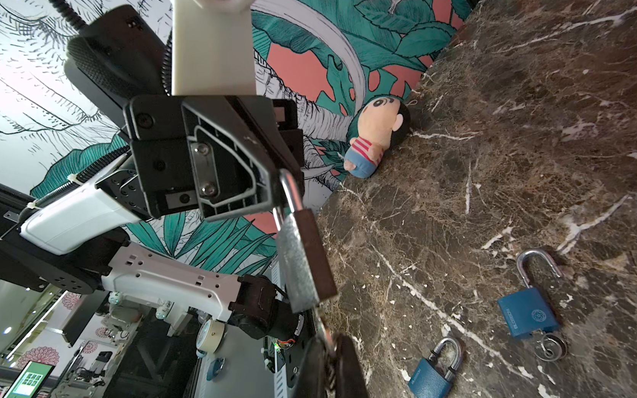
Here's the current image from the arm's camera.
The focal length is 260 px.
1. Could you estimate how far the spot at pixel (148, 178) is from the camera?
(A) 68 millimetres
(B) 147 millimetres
B
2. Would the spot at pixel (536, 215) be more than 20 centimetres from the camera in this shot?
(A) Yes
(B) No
A
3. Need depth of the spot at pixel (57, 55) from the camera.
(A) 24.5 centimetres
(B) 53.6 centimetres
B
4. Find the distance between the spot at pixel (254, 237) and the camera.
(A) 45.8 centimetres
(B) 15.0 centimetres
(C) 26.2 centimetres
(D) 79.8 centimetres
D
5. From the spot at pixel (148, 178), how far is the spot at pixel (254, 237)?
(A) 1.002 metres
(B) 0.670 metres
B
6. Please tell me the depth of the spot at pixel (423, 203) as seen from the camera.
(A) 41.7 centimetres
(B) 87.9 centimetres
A
